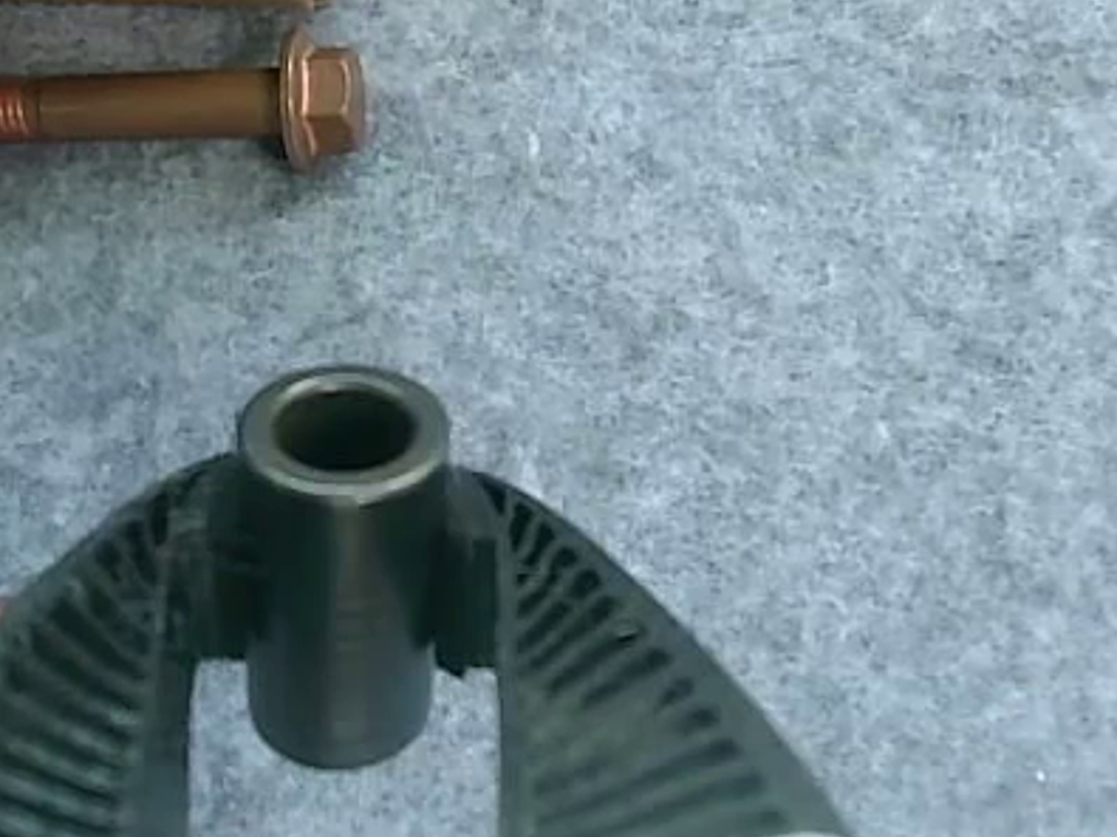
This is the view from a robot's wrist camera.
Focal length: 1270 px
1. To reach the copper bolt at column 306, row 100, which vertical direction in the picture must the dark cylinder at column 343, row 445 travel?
up
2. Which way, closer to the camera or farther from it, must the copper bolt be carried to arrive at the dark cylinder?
closer
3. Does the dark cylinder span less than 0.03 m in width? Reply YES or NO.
YES
